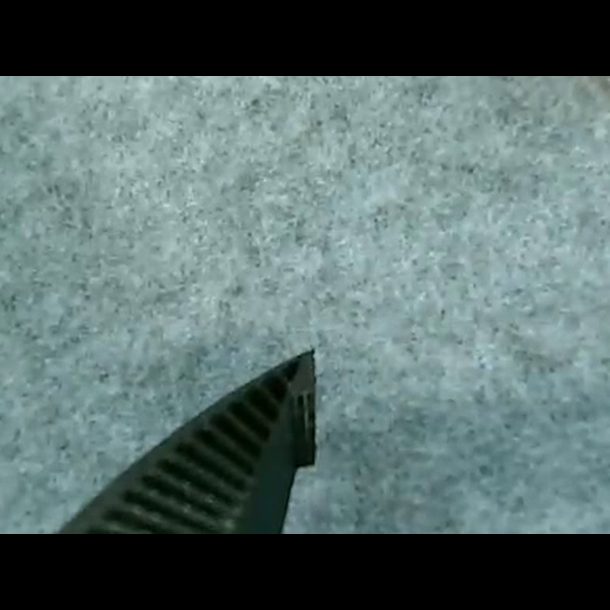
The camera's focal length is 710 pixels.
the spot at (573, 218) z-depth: 12.3 cm
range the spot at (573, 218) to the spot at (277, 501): 7.0 cm
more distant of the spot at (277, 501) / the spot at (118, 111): the spot at (118, 111)
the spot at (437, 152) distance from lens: 12.9 cm
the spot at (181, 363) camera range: 14.3 cm
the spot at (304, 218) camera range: 13.6 cm
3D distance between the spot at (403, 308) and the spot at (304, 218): 2.6 cm
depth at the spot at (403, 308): 13.1 cm
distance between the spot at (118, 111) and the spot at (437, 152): 6.6 cm
